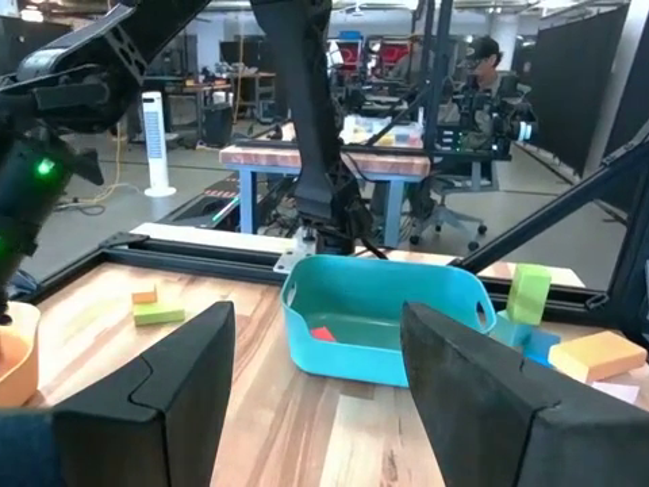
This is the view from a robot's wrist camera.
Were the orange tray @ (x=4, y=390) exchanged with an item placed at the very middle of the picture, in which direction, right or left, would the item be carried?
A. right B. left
B.
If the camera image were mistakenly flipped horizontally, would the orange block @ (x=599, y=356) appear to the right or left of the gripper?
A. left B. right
A.
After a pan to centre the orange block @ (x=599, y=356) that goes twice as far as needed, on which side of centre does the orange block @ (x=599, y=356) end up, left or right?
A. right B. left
B.
